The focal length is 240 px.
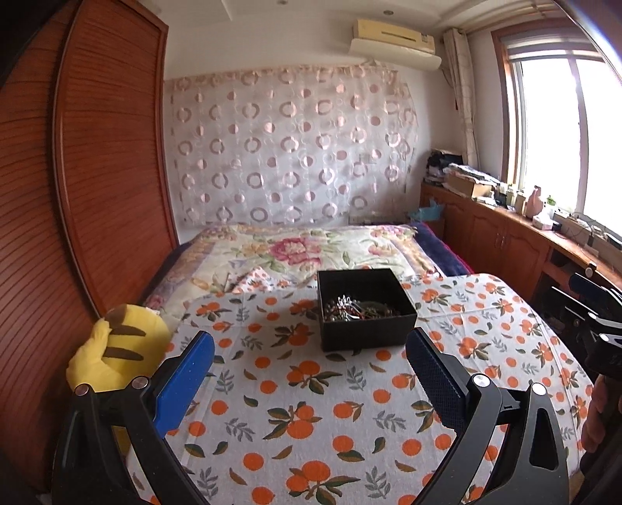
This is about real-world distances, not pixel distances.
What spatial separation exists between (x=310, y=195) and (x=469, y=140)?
161.8 centimetres

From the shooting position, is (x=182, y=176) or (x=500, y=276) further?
(x=182, y=176)

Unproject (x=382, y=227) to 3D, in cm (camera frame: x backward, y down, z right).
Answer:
(-150.0, -23.8, 46.7)

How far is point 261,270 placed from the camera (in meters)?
1.00

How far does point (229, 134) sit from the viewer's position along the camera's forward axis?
178.5 cm

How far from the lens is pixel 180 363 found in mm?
79

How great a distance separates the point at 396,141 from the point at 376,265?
1502 millimetres

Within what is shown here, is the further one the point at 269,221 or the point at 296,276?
the point at 269,221

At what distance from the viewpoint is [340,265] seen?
43.14 inches

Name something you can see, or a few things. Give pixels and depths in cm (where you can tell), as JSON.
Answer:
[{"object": "wooden wardrobe", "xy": [78, 194]}, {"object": "yellow plush toy", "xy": [113, 350], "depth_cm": 35.8}, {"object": "floral quilt", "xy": [296, 248], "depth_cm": 125.8}, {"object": "black open box", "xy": [366, 330], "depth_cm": 29.3}, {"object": "wooden cabinet", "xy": [505, 240], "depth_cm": 115.9}, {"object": "orange-print cloth", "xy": [303, 408], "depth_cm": 23.6}]

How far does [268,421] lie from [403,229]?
148.1cm

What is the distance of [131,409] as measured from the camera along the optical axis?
4.8cm

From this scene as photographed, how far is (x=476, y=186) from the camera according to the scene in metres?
1.42

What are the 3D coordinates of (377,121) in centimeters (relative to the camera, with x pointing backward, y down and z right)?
(-182.9, -129.2, 60.6)

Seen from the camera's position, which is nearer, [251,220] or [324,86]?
[324,86]

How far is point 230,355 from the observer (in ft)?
1.00

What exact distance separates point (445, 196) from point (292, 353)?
2.03 metres

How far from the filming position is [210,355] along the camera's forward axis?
0.346 ft
